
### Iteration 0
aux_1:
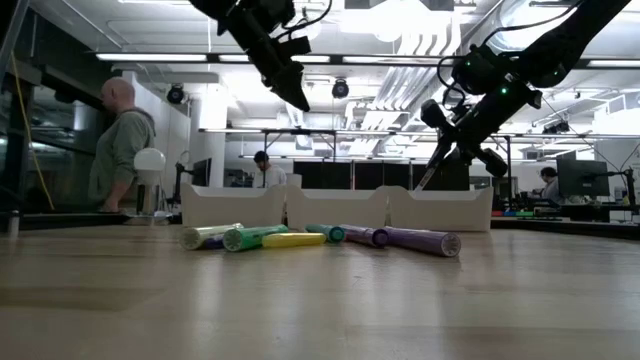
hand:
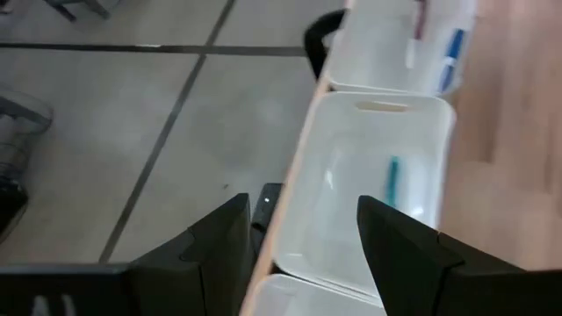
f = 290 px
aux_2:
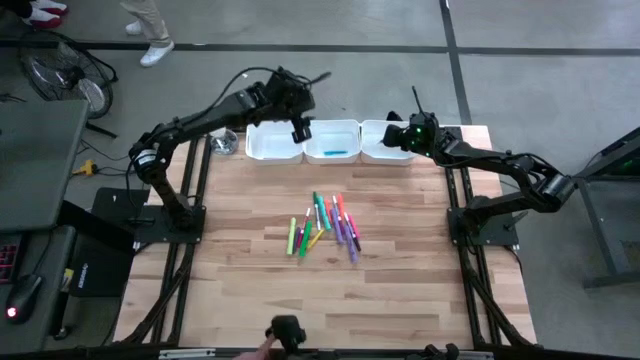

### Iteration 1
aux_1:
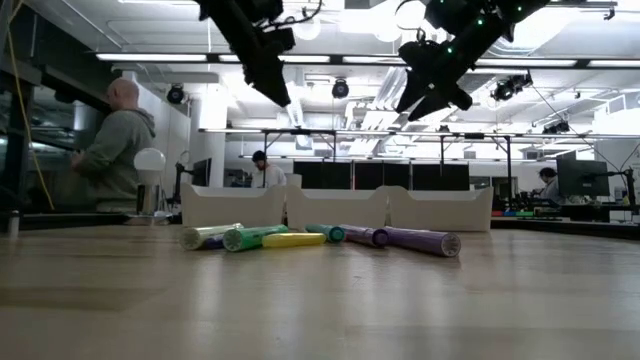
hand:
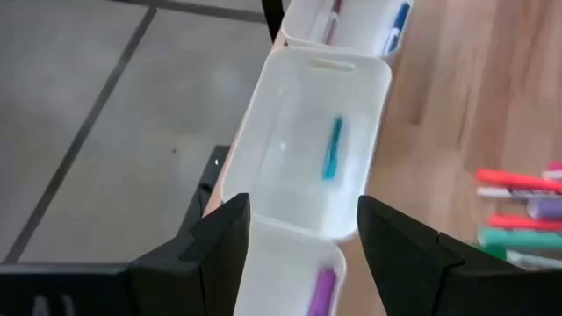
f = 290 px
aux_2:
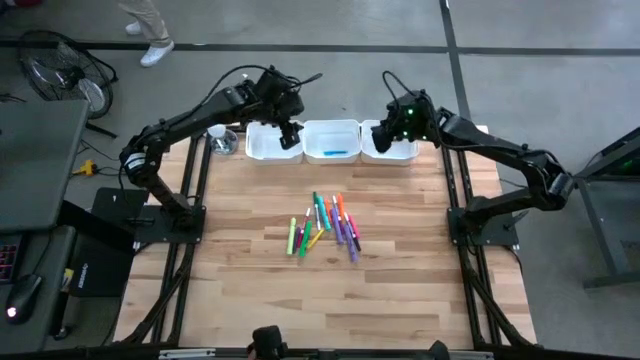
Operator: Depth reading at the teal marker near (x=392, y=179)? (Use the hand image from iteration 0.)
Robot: 31.9 centimeters
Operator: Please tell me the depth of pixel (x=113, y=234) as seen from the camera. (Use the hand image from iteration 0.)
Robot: 160.4 centimeters
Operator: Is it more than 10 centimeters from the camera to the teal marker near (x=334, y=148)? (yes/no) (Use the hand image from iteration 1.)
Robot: yes
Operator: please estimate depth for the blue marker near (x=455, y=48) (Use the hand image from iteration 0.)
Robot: 35.7 centimeters
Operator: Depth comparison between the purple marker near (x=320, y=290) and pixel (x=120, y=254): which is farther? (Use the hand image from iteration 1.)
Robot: pixel (x=120, y=254)
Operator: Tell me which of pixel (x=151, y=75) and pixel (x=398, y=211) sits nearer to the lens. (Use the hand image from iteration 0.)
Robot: pixel (x=398, y=211)
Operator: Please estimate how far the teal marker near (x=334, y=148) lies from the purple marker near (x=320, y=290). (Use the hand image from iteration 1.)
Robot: 16.0 centimeters
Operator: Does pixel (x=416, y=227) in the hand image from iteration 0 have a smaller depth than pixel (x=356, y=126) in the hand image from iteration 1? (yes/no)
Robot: yes
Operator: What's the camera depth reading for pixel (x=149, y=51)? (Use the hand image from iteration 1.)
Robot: 166.4 centimeters
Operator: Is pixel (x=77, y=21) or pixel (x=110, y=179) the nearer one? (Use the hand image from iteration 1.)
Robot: pixel (x=110, y=179)
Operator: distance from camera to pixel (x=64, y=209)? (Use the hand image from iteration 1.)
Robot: 141.6 centimeters
